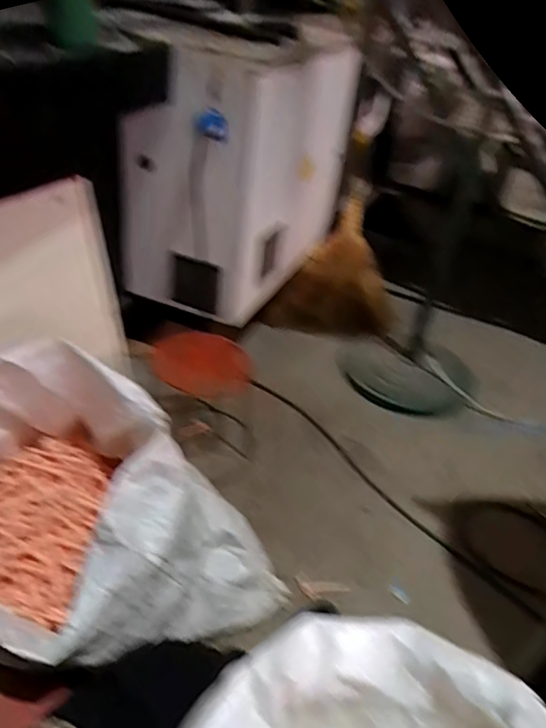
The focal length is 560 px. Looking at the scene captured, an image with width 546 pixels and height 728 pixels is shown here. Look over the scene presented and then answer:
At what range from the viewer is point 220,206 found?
135.6cm

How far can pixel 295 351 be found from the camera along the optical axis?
1664mm

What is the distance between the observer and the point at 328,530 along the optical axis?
1.332 m

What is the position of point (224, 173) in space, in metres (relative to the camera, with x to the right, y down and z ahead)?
(-0.112, -0.440, 1.301)

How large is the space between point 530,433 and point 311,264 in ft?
2.741

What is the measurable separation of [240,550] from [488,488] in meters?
0.764

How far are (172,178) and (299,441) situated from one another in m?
0.706

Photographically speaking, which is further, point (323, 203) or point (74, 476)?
point (323, 203)

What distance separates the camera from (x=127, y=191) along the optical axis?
132.3 cm

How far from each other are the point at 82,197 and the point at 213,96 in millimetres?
372

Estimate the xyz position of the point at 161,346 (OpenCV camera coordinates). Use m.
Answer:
(-0.282, -0.043, 1.423)

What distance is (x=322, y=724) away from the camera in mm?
485

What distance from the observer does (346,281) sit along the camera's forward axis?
5.952 ft

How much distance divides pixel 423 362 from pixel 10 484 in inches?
46.86

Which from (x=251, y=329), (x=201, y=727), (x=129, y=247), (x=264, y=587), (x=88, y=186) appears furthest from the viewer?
(x=251, y=329)

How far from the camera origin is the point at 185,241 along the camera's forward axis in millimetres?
1422

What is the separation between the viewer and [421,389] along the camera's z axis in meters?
1.667

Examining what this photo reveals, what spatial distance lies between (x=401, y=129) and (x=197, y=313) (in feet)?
4.039

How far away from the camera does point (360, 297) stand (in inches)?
71.25

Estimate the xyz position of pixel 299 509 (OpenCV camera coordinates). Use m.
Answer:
(0.064, 0.348, 1.346)

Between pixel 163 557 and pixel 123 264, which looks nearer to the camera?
pixel 163 557

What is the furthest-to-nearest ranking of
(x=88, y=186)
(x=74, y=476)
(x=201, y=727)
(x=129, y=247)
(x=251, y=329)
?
(x=251, y=329)
(x=129, y=247)
(x=88, y=186)
(x=74, y=476)
(x=201, y=727)

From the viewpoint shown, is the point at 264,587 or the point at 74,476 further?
the point at 264,587
